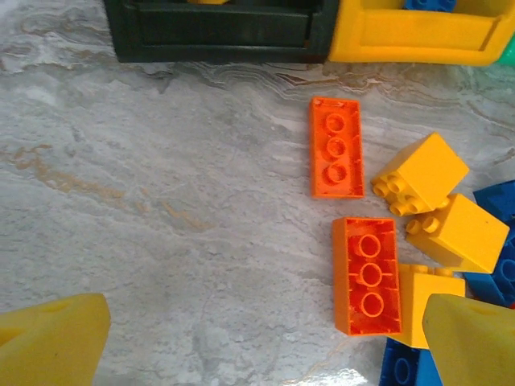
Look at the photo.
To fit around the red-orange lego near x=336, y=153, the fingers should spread 0.033 m.
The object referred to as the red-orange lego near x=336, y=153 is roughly 0.064 m long.
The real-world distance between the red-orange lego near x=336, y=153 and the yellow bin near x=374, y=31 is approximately 0.073 m.
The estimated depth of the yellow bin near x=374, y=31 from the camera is 0.182 m.
